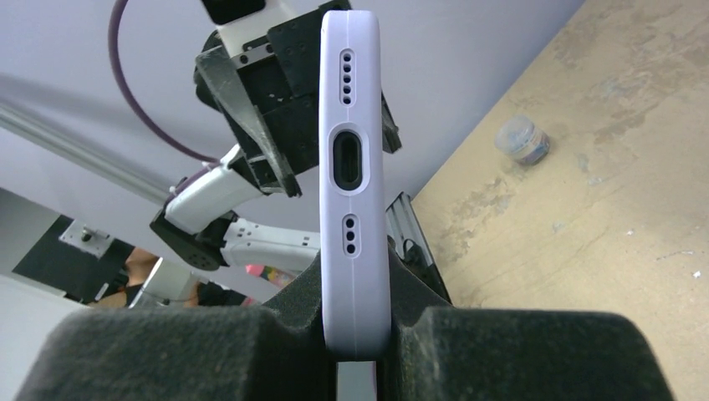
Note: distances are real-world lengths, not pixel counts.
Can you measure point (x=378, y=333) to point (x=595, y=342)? approximately 2.2 cm
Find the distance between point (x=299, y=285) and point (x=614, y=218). approximately 41.3 cm
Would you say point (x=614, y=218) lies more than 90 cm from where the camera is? no
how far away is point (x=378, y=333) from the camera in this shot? approximately 4.4 cm
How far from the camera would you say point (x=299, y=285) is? approximately 9.2 cm
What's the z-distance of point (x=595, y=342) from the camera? approximately 3.3 cm
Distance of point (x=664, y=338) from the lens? approximately 29.9 cm
